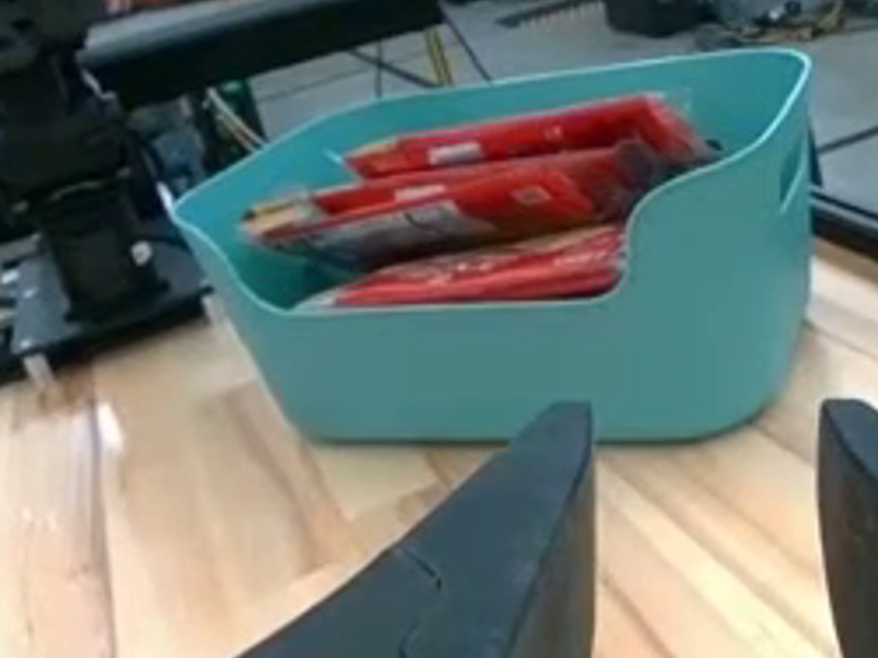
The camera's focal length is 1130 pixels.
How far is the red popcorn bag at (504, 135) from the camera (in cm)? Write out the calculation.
Physical size ≈ 15.1 cm
Edges: (378, 140), (693, 130)
Size in pixels = √((693 − 378)² + (140 − 130)²) = 315 px
Depth = focal length × physical size / size in pixels = 1130 × 15.1 / 315 = 54.2 cm
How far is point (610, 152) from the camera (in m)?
0.504
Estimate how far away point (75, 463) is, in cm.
56.9
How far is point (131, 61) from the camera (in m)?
0.975
